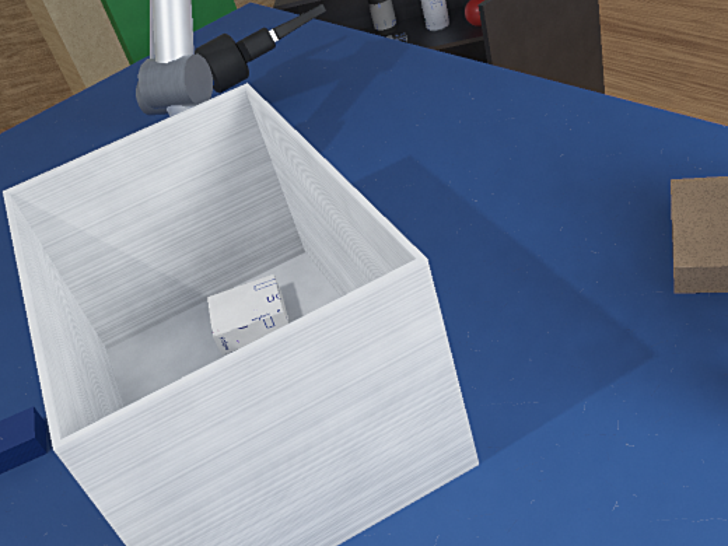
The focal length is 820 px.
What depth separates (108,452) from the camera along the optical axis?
1.648 ft

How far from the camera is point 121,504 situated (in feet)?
1.730

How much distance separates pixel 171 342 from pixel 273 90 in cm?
58.5

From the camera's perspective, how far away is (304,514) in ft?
1.997

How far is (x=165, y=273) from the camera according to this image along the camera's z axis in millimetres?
889

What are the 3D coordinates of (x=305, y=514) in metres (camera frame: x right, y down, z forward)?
(-0.044, 0.181, 0.609)

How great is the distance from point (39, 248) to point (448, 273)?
1.357ft

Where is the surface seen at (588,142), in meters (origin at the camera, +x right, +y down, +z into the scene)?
(0.272, -0.158, 0.992)

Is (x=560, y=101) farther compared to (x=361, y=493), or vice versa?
(x=560, y=101)

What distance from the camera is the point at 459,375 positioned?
750 mm

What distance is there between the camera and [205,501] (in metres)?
0.558

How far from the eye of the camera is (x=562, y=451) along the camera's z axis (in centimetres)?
66.0

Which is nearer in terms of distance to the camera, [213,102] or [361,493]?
[361,493]

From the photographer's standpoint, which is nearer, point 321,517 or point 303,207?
point 321,517

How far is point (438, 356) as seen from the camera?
23.09 inches

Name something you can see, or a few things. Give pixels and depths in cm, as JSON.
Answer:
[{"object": "block", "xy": [7, 444], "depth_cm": 79.1}, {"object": "box", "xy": [247, 314], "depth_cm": 84.6}]

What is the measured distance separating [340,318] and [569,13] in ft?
5.074

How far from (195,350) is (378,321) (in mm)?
376
